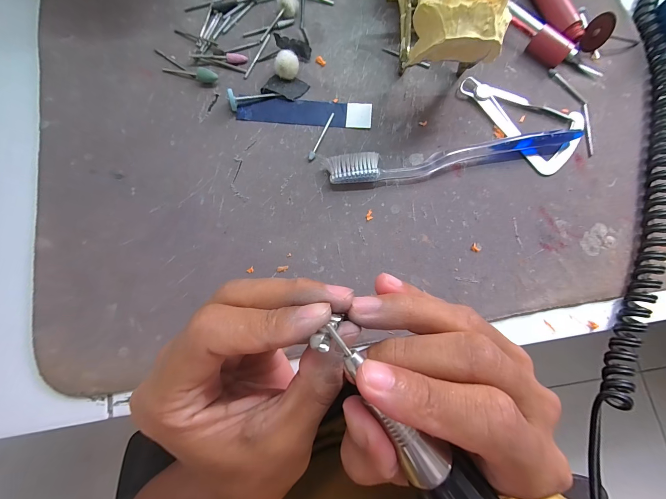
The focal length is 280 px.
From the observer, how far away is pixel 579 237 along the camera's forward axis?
0.204 metres

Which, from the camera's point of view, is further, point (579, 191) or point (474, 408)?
point (579, 191)

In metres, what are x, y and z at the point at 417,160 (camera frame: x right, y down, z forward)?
(0.064, -0.068, 0.213)

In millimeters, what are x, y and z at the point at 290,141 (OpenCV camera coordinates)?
(-32, -83, 214)

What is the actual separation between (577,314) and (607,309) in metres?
0.022

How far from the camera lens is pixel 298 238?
0.200 metres

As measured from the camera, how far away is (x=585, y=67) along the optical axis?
0.759 feet

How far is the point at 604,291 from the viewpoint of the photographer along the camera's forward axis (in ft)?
0.641

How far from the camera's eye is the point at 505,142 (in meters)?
0.205

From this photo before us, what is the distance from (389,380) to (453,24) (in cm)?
18.6

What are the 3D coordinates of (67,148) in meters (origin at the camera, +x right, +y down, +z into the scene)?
(-0.195, -0.074, 0.206)

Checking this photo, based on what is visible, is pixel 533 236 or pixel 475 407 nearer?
pixel 475 407

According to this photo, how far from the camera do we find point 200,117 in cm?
21.5

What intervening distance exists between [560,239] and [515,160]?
67 millimetres

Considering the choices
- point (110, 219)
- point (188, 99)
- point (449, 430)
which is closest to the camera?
point (449, 430)

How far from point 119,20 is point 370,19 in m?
0.208

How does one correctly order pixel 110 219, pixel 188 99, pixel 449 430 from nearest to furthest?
pixel 449 430
pixel 110 219
pixel 188 99

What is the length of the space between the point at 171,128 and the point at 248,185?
0.078 m

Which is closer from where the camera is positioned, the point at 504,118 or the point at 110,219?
the point at 110,219

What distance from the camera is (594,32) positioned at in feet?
0.738

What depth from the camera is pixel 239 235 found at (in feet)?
0.654

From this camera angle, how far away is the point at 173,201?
0.203 m
